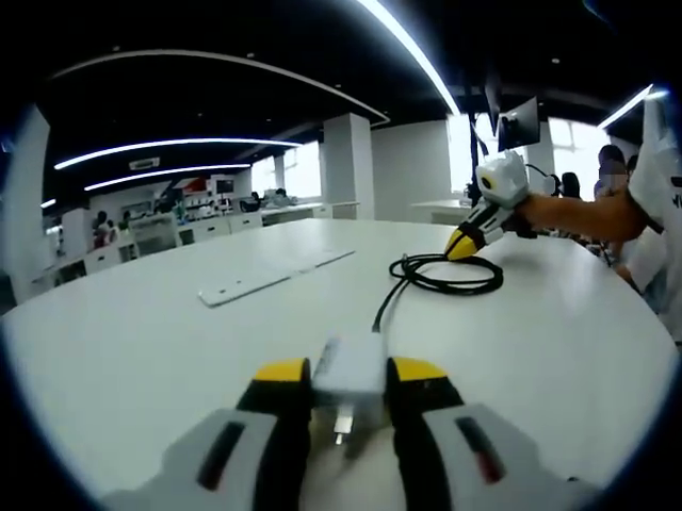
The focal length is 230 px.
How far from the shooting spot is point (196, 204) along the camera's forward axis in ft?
17.222

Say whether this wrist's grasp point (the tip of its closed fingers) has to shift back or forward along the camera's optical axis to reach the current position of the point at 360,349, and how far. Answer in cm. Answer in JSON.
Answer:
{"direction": "back", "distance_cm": 1.8}

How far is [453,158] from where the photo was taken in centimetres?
412.2

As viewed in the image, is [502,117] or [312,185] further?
[312,185]

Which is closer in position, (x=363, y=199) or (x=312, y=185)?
(x=363, y=199)

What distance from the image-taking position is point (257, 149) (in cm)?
565.9

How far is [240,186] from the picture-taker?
651.8cm

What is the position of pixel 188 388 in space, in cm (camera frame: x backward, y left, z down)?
(-11.1, 11.4, 9.7)

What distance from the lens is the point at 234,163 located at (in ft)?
19.410

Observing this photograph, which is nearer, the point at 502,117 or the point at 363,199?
the point at 502,117

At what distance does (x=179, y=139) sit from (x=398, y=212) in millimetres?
5362

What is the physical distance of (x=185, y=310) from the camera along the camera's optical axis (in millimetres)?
227

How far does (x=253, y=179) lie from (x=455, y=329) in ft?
24.609

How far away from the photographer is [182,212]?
449.5cm

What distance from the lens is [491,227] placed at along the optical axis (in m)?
0.292

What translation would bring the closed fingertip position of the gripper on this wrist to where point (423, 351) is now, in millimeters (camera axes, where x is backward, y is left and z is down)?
(-30, -63, 24)

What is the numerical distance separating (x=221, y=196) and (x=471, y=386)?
224.76 inches

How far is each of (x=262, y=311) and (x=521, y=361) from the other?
25.5 centimetres

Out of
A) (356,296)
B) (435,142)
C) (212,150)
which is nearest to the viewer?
(356,296)

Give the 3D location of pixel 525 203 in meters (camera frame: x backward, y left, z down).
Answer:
(-0.264, -0.288, -0.081)

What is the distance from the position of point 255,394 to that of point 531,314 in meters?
0.251

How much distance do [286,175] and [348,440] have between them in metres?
6.845

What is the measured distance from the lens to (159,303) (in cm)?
23.9

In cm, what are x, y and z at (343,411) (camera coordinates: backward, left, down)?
(-8.1, 0.1, 6.9)

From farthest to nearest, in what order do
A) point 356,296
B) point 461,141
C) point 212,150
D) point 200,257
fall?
point 212,150, point 461,141, point 200,257, point 356,296

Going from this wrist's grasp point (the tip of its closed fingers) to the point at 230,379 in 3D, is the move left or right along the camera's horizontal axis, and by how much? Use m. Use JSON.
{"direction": "left", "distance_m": 0.080}

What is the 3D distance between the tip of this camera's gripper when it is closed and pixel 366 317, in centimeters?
9.3
